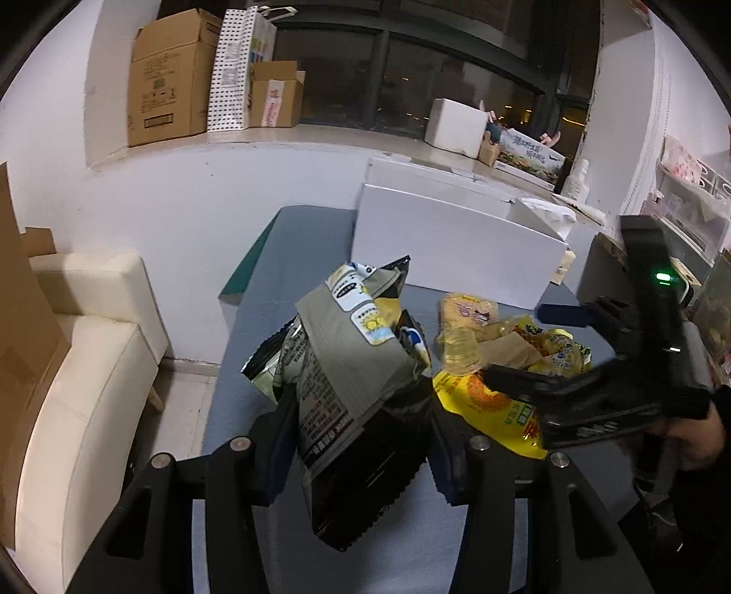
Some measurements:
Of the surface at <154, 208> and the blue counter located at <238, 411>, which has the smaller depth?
the blue counter located at <238, 411>
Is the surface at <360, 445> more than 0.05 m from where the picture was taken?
yes
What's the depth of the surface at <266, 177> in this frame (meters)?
around 0.472 m
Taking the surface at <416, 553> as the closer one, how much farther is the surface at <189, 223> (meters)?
around 0.374 m
